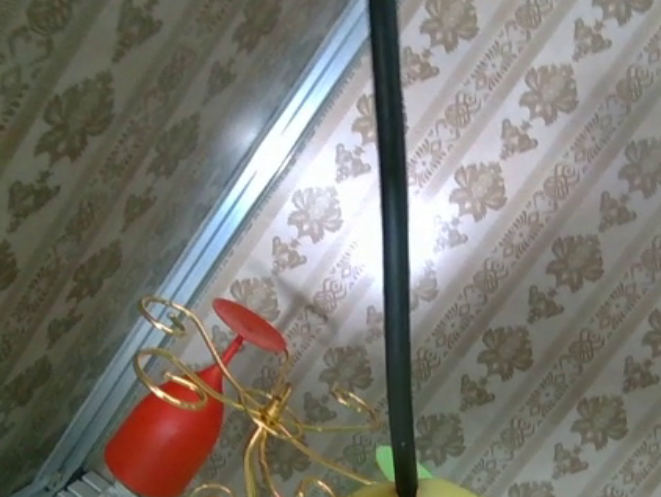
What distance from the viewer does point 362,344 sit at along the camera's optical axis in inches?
29.14

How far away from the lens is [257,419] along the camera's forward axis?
454mm

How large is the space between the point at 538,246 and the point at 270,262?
12.66 inches

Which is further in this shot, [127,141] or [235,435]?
[235,435]

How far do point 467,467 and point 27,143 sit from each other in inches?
22.88

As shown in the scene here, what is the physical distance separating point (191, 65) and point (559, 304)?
0.47 metres

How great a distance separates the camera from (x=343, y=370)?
2.448 feet

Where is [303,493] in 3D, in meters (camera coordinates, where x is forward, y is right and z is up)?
(0.723, -0.033, -0.294)

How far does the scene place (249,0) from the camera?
20.16 inches

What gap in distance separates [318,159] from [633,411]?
0.48 metres

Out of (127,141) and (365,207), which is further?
(365,207)

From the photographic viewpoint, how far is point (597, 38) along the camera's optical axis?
0.67 metres

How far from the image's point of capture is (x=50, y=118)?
400 mm

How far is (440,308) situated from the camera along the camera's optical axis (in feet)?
2.36

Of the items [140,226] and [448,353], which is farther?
[448,353]

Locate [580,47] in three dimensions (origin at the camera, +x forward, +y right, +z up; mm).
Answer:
(676, 282, 227)

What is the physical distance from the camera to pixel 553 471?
0.70 m

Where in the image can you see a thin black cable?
(392, 214)
